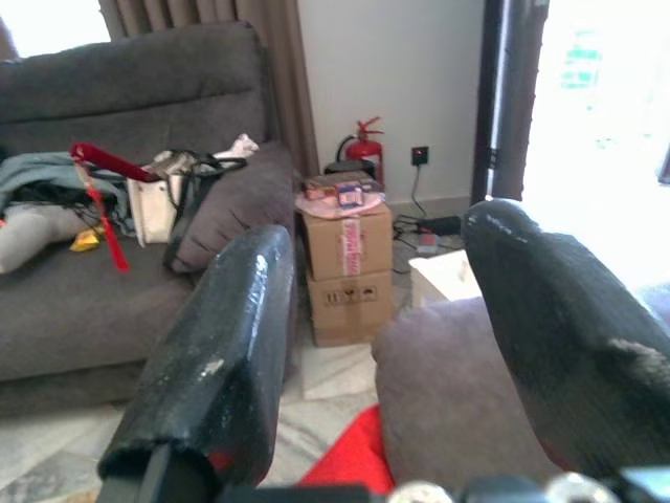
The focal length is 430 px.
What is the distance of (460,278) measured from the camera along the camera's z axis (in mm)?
919

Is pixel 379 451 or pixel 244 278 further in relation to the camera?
pixel 379 451

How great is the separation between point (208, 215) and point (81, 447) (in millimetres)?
669

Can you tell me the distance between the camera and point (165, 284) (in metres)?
0.90

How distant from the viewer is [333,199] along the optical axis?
3.759 feet

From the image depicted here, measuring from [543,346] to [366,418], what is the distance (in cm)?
45.6

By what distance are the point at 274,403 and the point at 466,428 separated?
0.37 m

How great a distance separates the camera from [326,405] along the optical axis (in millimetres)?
1059

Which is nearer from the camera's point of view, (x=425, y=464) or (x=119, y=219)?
(x=425, y=464)

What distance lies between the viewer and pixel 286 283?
0.08 metres

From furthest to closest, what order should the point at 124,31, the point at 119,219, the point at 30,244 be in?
the point at 124,31 → the point at 119,219 → the point at 30,244

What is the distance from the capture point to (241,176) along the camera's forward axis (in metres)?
0.97

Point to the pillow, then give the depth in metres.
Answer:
(351,461), 0.448 metres

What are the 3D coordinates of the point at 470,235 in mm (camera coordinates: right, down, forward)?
(31, -3, 97)

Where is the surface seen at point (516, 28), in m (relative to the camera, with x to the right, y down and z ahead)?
(0.422, -0.519, 0.978)

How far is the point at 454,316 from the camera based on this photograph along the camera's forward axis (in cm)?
48.4

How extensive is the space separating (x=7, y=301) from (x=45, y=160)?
36.0cm

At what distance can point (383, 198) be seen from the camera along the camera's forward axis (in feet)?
3.73
